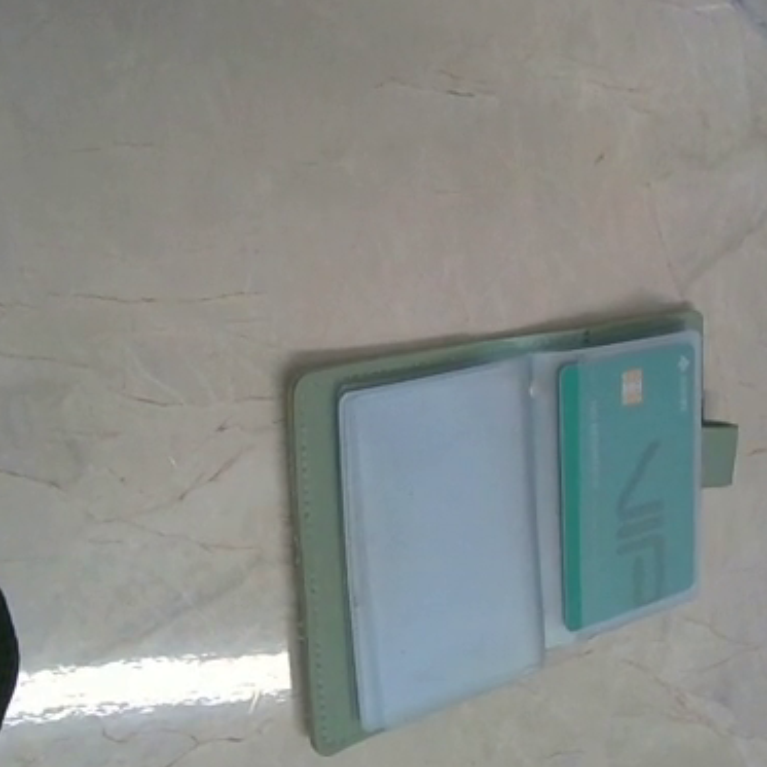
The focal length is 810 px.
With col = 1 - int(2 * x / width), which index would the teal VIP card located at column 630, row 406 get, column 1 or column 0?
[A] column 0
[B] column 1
A

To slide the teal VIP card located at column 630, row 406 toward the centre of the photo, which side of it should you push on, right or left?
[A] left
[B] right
B

